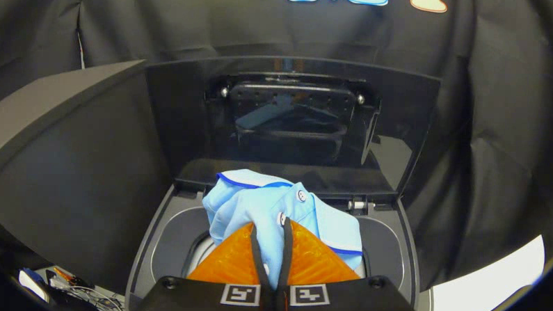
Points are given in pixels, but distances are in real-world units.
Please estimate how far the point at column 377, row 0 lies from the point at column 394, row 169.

Roughly 27.9 inches in a straight line.

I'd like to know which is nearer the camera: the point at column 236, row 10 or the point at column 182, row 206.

The point at column 182, row 206 sits closer.

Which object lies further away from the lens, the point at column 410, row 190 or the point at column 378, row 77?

It's the point at column 410, row 190.

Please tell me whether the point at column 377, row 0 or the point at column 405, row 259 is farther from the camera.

Looks like the point at column 377, row 0.

